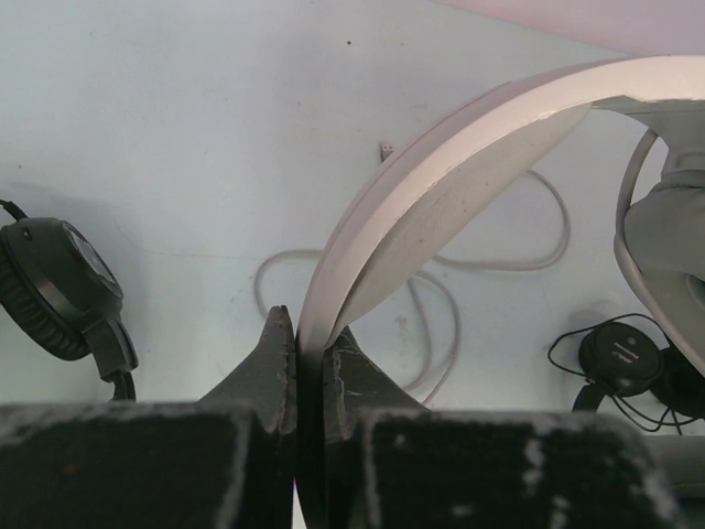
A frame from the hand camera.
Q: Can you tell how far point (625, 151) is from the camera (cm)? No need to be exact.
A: roughly 62 centimetres
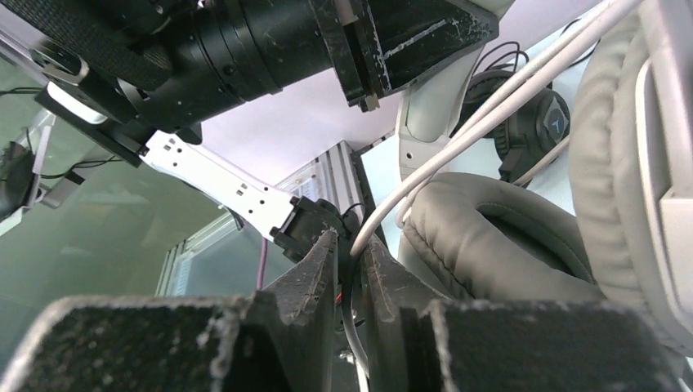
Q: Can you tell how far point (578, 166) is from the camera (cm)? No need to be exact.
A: roughly 10 centimetres
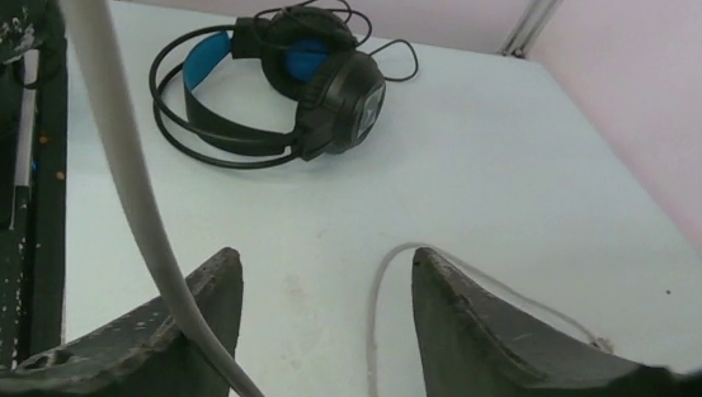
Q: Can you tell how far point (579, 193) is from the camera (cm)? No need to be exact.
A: roughly 68 centimetres
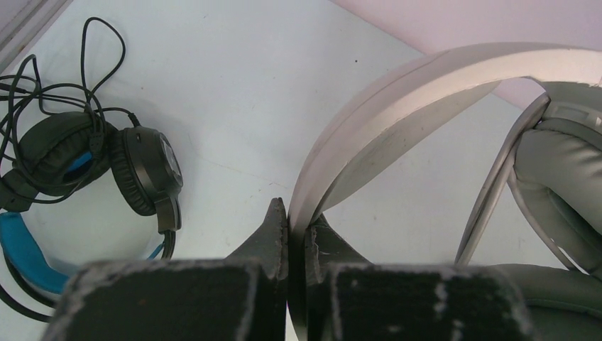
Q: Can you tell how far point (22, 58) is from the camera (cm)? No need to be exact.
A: roughly 40 centimetres
